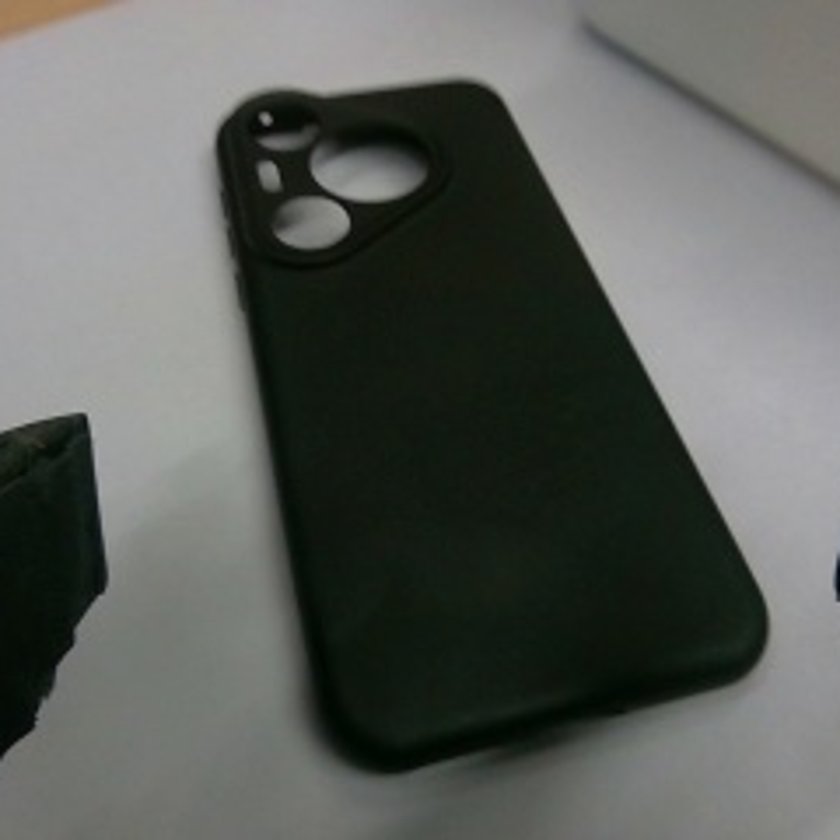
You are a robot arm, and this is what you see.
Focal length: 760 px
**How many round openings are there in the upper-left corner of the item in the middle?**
There are three round openings.

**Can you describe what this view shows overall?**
A black phone case lies on a pale surface with its back facing up. Part of a dark gripper finger shows at the left edge, and a pale, straight-edged object sits in the top right corner. The picture is dim and a little blurry.

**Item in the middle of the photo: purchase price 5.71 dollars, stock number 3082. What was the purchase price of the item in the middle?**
The purchase price was 5.71 dollars.

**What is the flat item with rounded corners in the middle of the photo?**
It is a phone case.

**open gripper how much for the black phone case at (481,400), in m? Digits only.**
0.075

